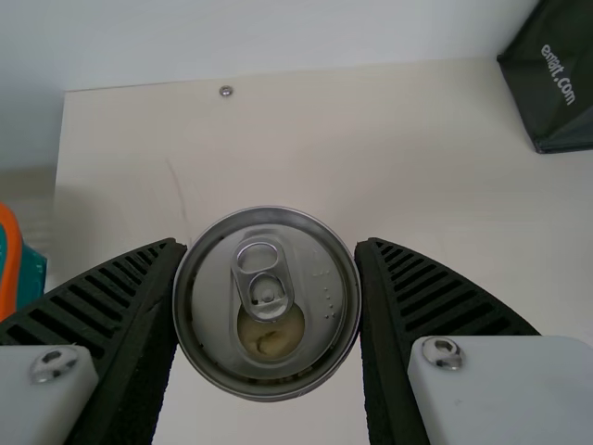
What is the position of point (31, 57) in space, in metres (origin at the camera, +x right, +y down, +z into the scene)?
(-0.244, -0.147, 0.329)

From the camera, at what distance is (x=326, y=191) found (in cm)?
34.8

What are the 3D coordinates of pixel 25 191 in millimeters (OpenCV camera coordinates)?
(-359, -34, 474)

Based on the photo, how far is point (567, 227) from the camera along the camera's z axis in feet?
1.126

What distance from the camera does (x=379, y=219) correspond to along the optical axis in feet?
1.115

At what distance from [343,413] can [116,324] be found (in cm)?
25.1

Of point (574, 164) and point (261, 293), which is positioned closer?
point (261, 293)

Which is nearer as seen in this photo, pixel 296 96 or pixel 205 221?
pixel 205 221

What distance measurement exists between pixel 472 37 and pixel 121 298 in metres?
0.427

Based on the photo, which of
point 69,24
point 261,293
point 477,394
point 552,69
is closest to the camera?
point 477,394

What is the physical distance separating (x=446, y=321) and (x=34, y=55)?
40.6 cm

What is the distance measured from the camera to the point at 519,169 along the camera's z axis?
363mm

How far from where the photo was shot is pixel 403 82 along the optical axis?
0.394 m

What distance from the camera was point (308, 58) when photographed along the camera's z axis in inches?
14.94

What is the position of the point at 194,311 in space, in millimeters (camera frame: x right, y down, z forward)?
(-30, 27, 104)

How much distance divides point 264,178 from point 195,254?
0.244 metres

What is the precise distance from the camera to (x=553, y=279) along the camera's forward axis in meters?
0.325

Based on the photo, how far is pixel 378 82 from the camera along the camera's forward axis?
0.393 meters

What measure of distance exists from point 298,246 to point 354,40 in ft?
1.054

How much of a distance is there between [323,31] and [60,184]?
0.292m

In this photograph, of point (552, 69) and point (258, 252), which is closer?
point (258, 252)

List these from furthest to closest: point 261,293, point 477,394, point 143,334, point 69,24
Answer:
point 69,24 → point 261,293 → point 143,334 → point 477,394

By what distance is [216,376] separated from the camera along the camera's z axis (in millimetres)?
95
